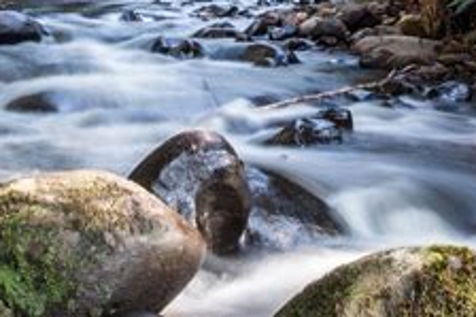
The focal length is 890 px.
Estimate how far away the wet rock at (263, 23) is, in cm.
810.9
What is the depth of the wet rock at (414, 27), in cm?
701.8
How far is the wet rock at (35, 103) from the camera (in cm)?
488.9
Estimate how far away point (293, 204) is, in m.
3.121
